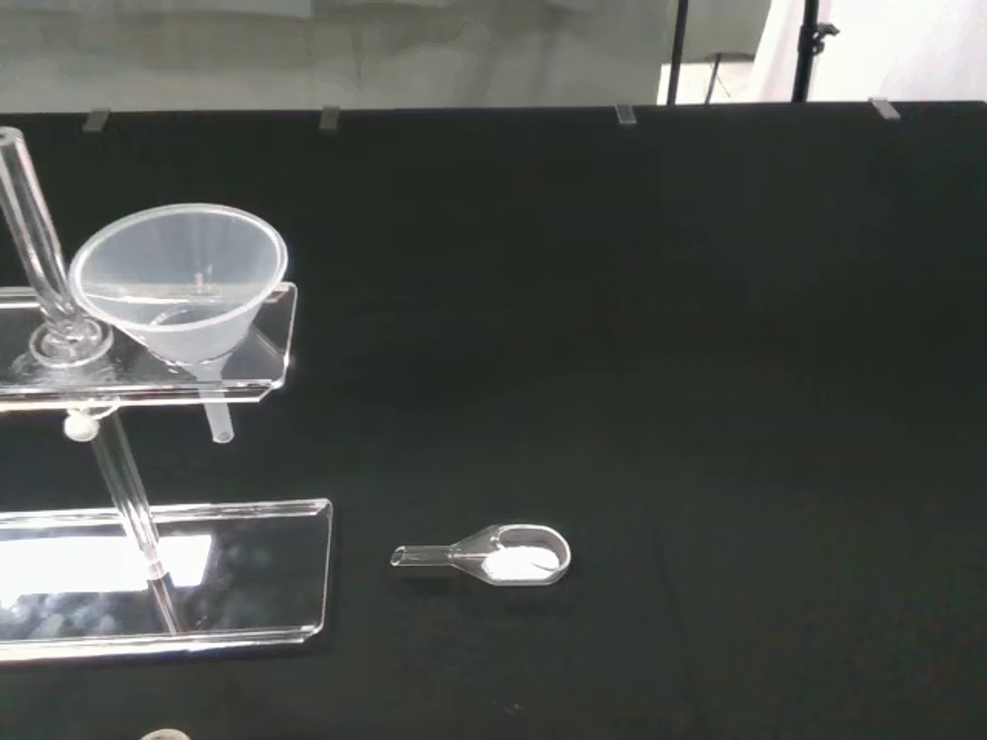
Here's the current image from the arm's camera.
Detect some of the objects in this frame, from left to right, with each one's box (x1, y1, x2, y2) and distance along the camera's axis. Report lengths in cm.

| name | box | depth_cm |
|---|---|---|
| clear acrylic funnel stand | [0, 128, 332, 661] | 44.7 |
| clear plastic funnel | [69, 204, 287, 365] | 45.3 |
| clear glass weighing scoop | [390, 524, 571, 586] | 56.6 |
| white powder | [483, 546, 560, 581] | 56.3 |

